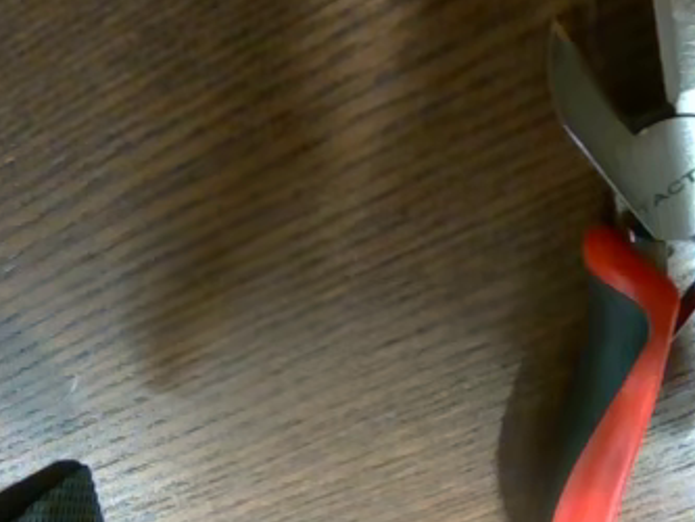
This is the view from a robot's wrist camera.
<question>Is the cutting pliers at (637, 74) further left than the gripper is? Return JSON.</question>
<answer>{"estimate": false}</answer>
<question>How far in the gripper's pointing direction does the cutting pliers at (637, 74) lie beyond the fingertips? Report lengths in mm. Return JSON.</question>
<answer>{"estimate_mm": 11}</answer>
